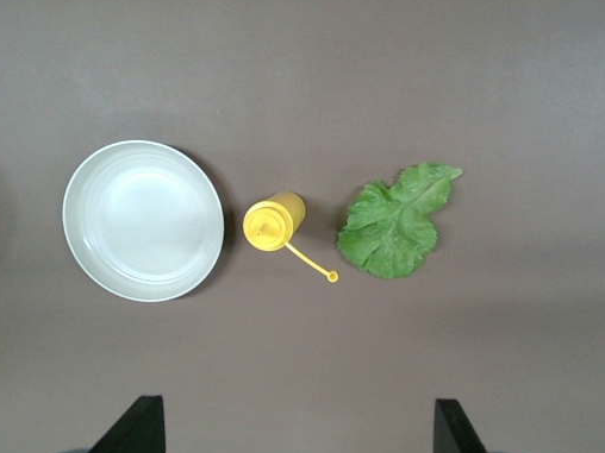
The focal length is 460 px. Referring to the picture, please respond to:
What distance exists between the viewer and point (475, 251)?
56.1 cm

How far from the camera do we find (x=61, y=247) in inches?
24.22

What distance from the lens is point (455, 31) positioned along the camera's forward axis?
52.3cm

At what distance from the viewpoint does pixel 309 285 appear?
0.59m

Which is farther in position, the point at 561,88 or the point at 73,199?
the point at 73,199

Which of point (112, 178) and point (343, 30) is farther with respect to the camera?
point (112, 178)

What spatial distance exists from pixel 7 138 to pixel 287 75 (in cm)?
35.8

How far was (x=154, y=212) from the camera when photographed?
0.59 metres

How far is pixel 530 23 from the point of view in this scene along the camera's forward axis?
51.3 cm

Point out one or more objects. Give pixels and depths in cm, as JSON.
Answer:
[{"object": "lettuce", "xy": [397, 222], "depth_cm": 55.9}]

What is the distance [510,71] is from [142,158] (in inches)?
17.64

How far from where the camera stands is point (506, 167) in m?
0.54

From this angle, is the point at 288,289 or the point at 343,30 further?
the point at 288,289

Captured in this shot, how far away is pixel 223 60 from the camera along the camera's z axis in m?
0.56

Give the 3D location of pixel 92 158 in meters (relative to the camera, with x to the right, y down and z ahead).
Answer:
(-0.249, -0.081, 0.568)

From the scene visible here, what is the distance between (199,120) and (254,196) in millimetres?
112

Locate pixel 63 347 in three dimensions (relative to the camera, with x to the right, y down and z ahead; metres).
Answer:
(-0.322, 0.165, 0.638)

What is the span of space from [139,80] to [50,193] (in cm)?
18.5
